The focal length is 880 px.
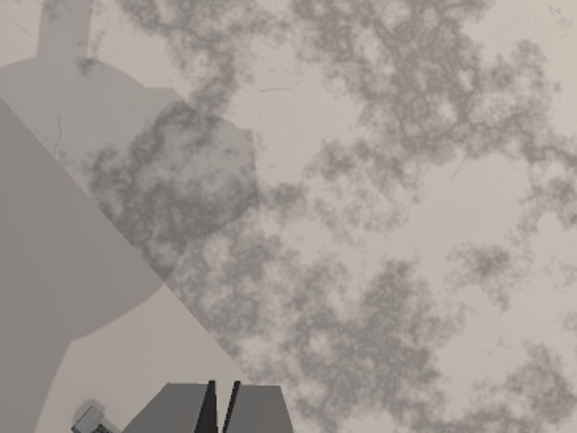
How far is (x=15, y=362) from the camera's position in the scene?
30.8 cm

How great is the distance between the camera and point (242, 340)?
315mm

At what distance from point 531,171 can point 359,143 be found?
0.07 m

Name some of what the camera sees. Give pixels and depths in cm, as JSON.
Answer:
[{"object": "bolt", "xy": [94, 427], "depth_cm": 30.0}]

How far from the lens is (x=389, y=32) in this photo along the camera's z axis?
322 mm

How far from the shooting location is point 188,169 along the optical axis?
0.32 meters

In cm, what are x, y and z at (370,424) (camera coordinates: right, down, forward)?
(2.9, 7.4, 31.7)

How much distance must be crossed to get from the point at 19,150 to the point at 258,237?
0.286 feet

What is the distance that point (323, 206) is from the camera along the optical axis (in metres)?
0.32

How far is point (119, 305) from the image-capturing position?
31.1 cm

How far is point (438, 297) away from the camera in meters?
0.32

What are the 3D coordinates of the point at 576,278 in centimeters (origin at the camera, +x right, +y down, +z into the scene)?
(10.8, 2.4, 32.4)

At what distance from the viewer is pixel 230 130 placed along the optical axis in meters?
0.32
